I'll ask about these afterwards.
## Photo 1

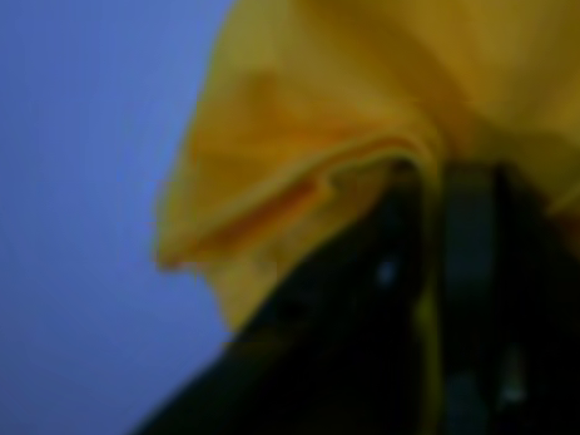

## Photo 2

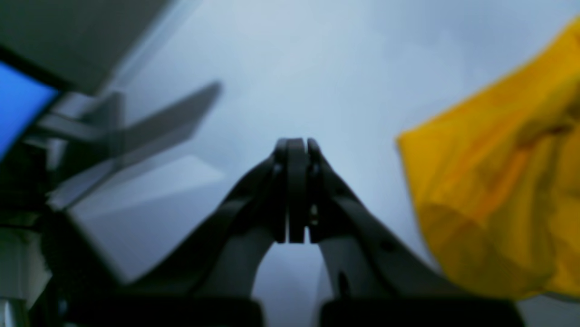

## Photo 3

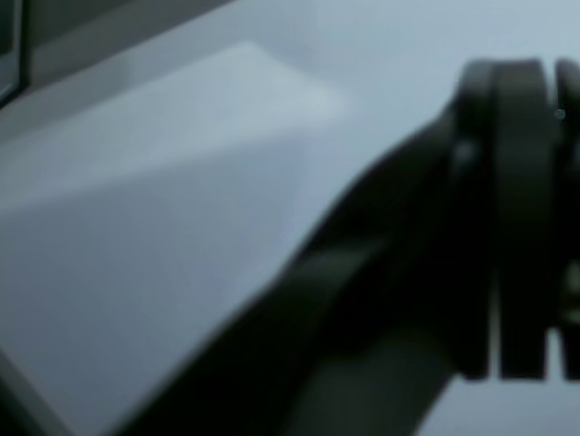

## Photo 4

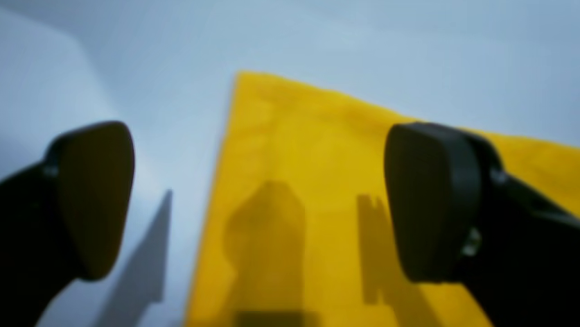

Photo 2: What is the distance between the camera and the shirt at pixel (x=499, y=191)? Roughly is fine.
around 18 cm
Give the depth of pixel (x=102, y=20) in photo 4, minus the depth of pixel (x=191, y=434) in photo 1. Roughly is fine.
12 cm
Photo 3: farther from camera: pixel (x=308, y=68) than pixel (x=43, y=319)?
nope
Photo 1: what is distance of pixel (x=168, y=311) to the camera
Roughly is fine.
around 20 cm
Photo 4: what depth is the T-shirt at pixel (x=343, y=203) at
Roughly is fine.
around 18 cm
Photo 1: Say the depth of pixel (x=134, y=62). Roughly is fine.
around 17 cm
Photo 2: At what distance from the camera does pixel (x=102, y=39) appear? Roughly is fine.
around 56 cm
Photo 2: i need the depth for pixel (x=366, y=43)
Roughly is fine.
around 28 cm
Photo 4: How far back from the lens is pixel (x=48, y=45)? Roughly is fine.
around 18 cm
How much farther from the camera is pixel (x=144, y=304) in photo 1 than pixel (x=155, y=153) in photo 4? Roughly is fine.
3 cm
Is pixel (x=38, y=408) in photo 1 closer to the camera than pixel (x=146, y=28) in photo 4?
nope
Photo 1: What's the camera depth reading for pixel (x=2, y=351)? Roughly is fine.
around 26 cm
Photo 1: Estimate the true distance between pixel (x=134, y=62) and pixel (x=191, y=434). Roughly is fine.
around 12 cm
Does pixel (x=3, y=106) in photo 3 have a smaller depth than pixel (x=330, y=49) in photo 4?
nope
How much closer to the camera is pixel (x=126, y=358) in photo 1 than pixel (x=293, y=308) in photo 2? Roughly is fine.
4 cm
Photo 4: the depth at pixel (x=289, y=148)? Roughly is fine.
around 18 cm
